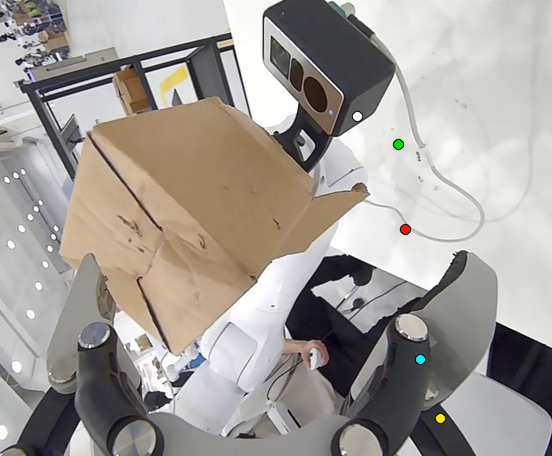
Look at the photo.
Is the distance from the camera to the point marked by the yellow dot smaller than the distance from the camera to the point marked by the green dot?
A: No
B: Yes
B
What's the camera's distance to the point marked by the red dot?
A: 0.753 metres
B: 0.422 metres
B
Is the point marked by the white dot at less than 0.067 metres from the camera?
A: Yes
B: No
B
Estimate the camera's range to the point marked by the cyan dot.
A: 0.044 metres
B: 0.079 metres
B
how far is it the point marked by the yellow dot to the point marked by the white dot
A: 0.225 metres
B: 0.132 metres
B
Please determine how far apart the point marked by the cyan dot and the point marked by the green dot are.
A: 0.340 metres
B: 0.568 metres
A
